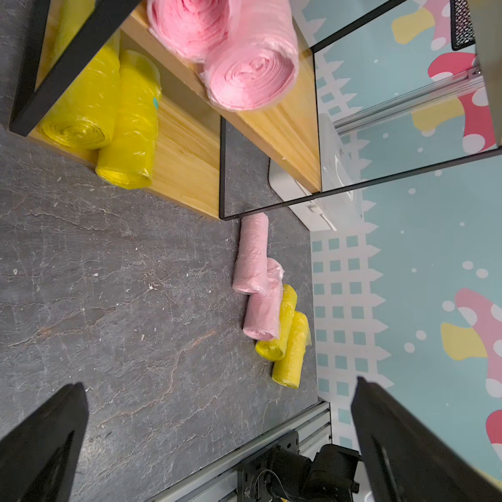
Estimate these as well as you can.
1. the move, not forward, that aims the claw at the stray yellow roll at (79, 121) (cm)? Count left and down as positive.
+11.6, -6.8
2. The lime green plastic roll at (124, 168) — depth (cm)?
27.5
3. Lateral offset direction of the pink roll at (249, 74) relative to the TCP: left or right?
right
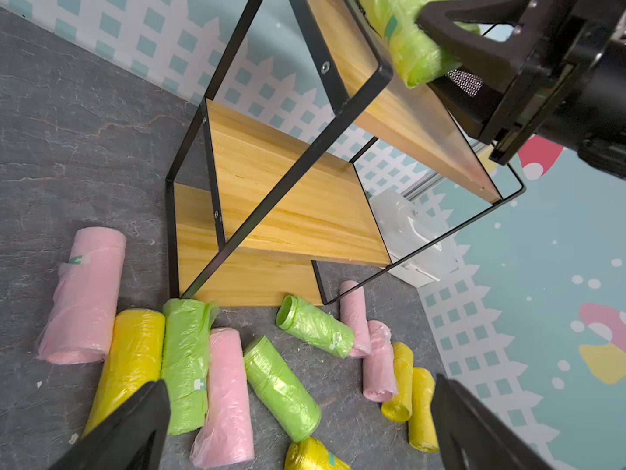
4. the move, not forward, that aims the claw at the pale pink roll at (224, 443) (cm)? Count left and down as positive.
+7.8, +24.5
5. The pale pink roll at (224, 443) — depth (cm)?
31.7
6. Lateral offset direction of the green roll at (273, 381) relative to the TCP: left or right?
left
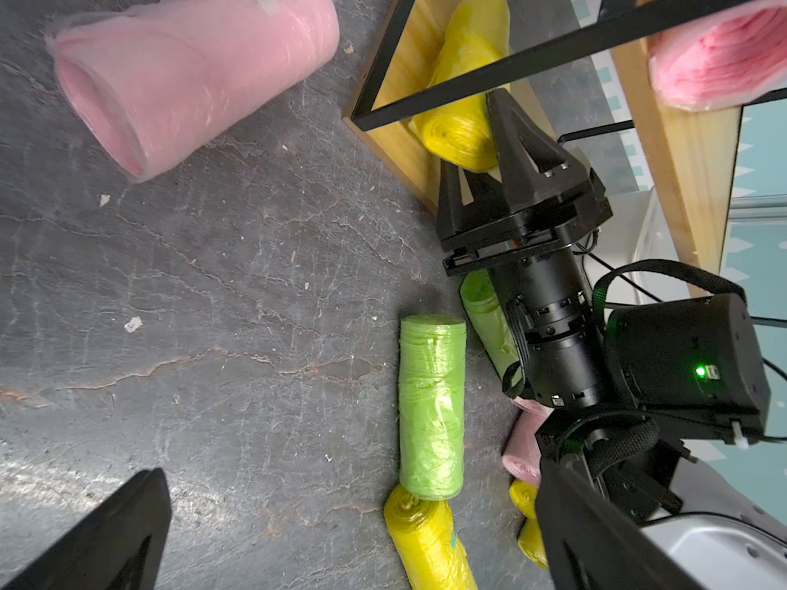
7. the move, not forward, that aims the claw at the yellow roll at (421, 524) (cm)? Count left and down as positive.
-5.8, +20.8
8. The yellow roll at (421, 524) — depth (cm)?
30.1
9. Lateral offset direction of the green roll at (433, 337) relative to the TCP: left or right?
right
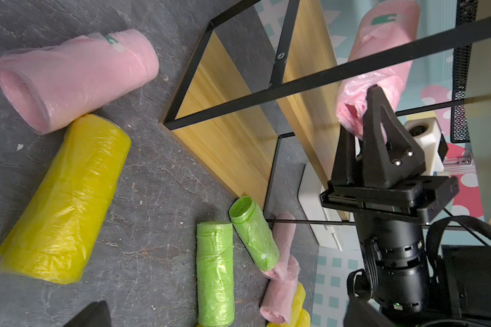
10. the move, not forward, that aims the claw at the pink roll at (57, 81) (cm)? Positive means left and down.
+12.9, -6.5
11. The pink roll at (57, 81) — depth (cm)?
19.1
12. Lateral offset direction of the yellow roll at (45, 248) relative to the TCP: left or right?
left
